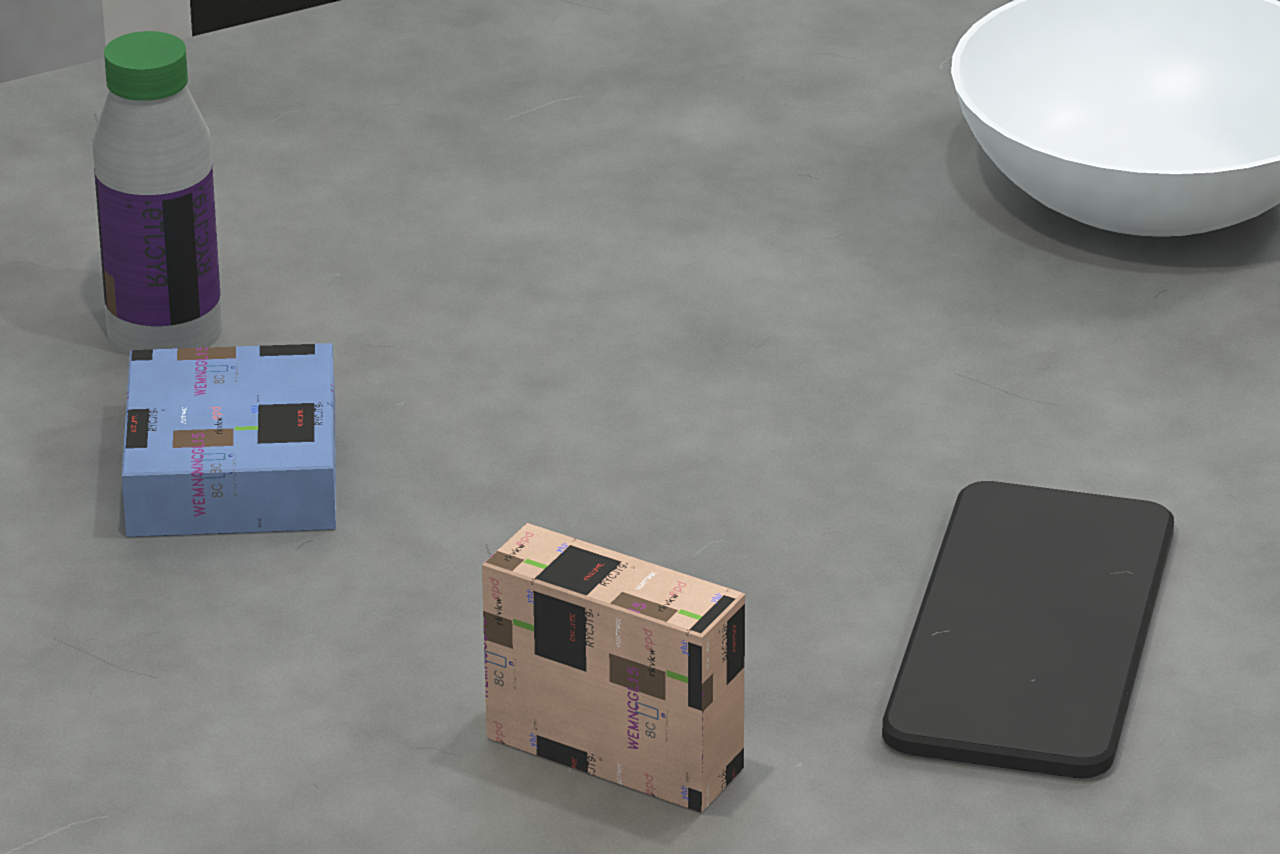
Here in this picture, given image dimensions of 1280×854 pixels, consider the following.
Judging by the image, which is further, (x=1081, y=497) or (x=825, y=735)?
(x=1081, y=497)

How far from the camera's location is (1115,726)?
1.53m

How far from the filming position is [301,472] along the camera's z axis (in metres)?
1.63

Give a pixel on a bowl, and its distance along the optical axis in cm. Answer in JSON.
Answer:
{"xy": [1130, 108], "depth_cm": 188.9}

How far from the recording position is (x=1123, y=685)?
155.3cm

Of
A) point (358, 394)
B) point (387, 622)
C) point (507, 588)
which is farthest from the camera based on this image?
point (358, 394)

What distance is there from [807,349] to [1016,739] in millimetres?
267

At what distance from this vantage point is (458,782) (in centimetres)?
152.3

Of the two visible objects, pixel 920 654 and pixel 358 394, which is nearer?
pixel 920 654

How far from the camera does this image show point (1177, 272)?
179.7 cm

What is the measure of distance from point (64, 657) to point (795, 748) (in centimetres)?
25.4

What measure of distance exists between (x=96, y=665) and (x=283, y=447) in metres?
0.12

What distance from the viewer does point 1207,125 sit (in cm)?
188.1

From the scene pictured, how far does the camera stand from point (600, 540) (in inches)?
64.67

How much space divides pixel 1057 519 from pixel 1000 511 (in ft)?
0.07

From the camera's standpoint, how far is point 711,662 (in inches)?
58.31

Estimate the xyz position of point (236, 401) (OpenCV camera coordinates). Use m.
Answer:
(-0.146, -0.009, 1.671)

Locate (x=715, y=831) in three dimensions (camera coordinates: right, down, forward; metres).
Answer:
(0.024, 0.131, 1.500)

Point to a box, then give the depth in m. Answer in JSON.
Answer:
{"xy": [614, 666], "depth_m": 1.496}
